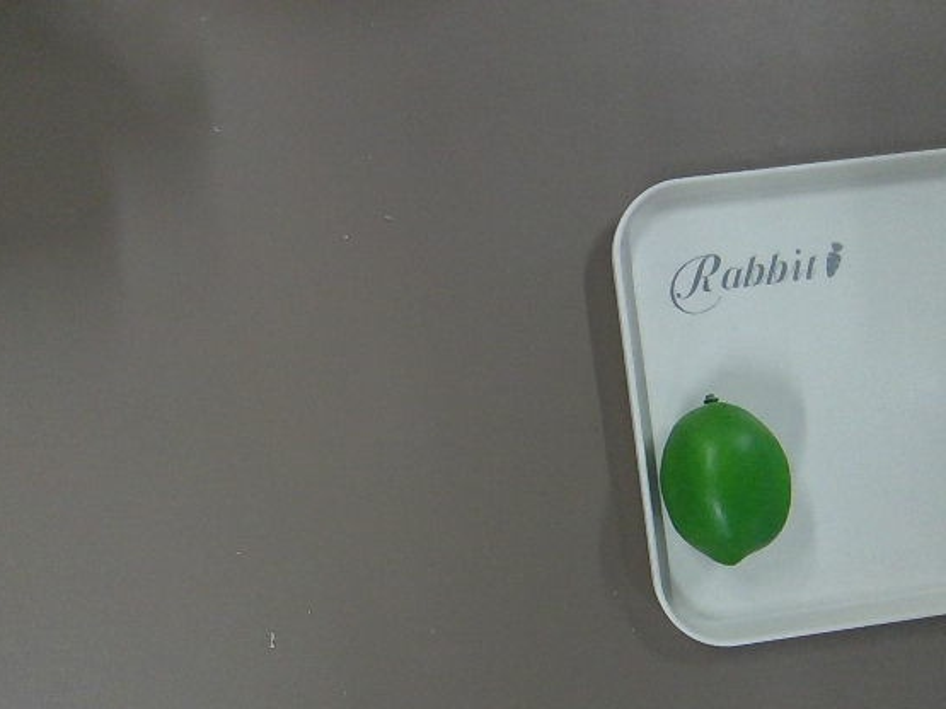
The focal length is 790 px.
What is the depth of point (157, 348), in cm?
37.1
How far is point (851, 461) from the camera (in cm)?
38.5
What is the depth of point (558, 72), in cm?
38.0
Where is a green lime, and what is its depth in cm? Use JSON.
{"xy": [726, 484], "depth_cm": 33.8}
